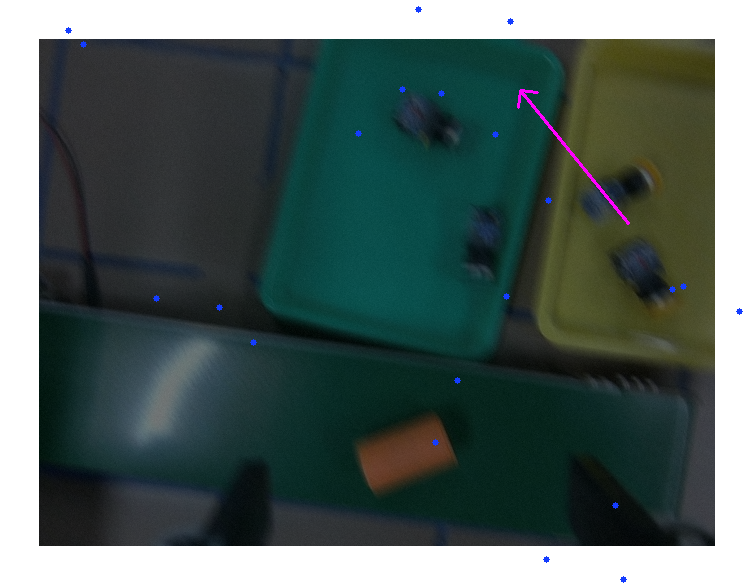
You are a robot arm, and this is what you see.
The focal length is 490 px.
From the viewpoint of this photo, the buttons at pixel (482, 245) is 49.3 cm away.
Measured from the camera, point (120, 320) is 46.5 cm away.
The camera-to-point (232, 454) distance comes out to 46.7 cm.
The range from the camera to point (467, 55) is 52.1 cm.
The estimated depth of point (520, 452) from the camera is 47.0 cm.
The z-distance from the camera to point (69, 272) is 53.8 cm.
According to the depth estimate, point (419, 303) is 53.5 cm from the camera.
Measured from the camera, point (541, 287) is 50.6 cm away.
